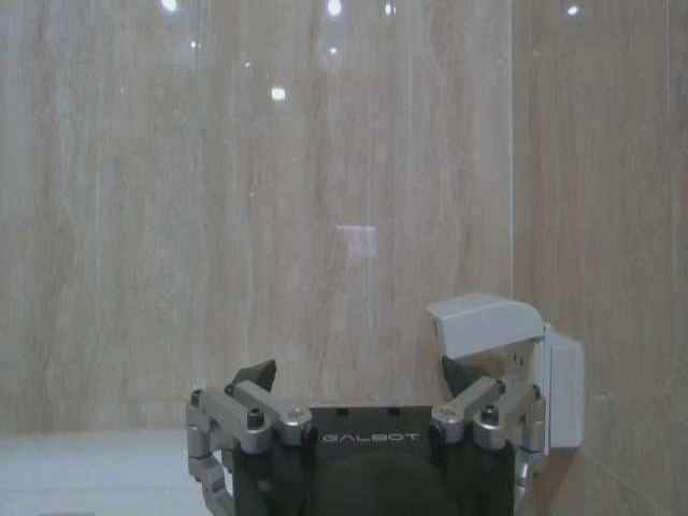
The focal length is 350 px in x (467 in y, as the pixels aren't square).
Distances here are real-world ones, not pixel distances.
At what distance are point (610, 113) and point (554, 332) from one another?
17.7 centimetres

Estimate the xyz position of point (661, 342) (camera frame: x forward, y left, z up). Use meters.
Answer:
(0.254, -0.230, -0.042)

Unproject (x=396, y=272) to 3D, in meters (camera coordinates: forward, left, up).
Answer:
(0.537, -0.074, -0.007)

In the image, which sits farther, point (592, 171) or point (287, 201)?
point (287, 201)

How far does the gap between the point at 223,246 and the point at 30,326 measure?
28.5 cm

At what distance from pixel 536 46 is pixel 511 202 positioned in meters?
0.152

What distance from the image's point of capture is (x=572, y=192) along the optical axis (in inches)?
14.03

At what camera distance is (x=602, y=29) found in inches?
12.26

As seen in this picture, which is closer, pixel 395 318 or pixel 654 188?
pixel 654 188

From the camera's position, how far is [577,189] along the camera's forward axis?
347mm

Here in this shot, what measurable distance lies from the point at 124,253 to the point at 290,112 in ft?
0.969

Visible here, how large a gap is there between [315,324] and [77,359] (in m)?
0.345

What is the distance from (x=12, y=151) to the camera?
516mm

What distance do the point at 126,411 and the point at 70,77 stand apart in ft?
1.271

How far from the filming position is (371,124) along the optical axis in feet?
1.803

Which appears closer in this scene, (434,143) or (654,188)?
(654,188)

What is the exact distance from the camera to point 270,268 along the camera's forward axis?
52.7 centimetres

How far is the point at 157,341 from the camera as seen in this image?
51.0 centimetres

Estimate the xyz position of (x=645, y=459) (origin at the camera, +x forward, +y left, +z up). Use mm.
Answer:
(270, -231, -112)

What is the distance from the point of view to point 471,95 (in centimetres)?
55.9

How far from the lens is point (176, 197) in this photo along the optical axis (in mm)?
526
